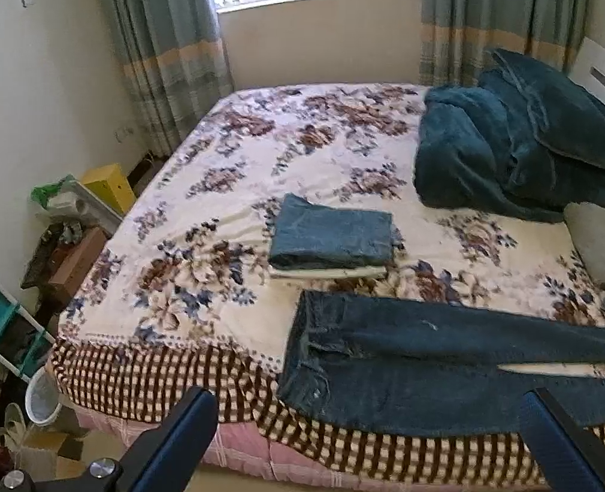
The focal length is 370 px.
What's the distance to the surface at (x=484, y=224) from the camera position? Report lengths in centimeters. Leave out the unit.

86.7

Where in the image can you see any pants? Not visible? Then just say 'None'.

(x=423, y=355)

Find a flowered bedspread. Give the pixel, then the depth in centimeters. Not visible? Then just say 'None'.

(x=196, y=271), 90.3cm

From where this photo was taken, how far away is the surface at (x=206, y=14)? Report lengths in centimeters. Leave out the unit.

157.5

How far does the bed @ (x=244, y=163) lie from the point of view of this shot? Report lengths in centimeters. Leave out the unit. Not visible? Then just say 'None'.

120.0

